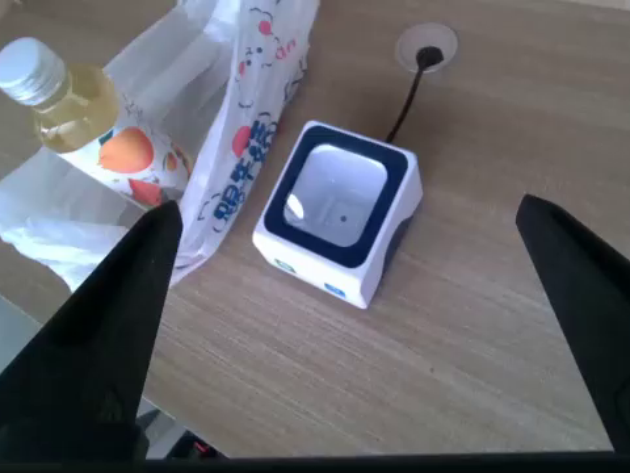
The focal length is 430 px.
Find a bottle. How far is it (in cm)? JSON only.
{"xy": [91, 126], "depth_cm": 29.8}
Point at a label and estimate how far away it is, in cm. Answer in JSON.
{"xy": [131, 158], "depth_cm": 33.8}
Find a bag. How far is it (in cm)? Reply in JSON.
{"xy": [210, 71], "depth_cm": 45.6}
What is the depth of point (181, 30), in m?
0.458
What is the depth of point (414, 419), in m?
0.311
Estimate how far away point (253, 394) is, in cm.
34.1
